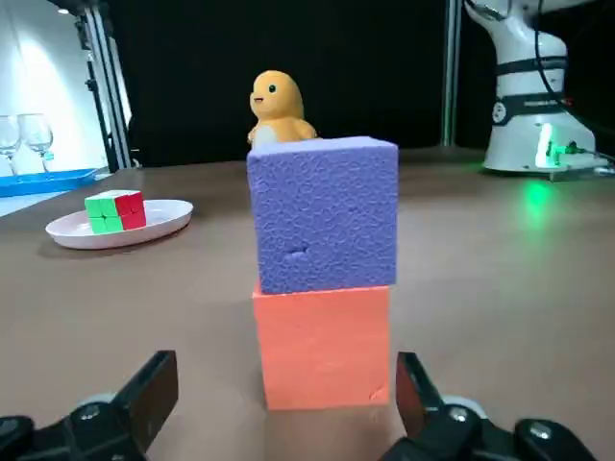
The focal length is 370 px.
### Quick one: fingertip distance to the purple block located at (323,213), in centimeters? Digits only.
6.1

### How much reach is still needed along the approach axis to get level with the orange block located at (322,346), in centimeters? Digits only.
1.5

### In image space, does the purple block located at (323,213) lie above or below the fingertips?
above

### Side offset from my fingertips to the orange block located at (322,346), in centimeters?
right 1.4

